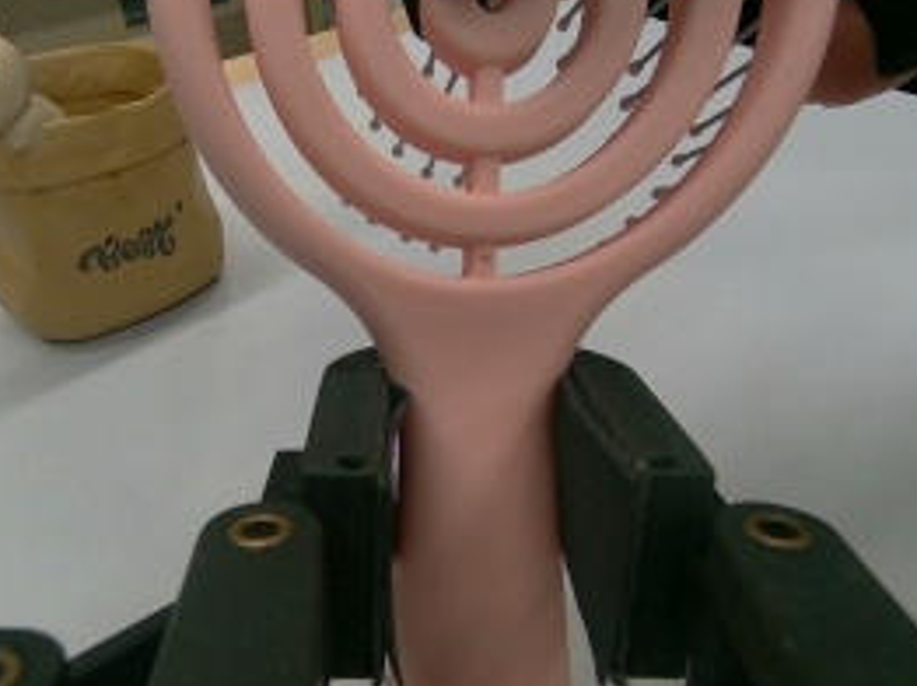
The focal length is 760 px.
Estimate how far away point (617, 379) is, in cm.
8.4
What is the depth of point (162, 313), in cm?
27.8
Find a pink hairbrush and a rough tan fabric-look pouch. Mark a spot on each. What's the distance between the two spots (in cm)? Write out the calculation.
Pink hairbrush: pixel (477, 334), depth ≈ 8.0 cm
Rough tan fabric-look pouch: pixel (99, 222), depth ≈ 23.9 cm
Offset in the image plane ≈ 10.9 cm
Depth offset = 23.9 - 8.0 = 15.9 cm
Total distance = √(offset in the image plane² + depth offset²) = √(10.9² + 15.9²) = 19.3 cm
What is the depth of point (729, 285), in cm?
27.7
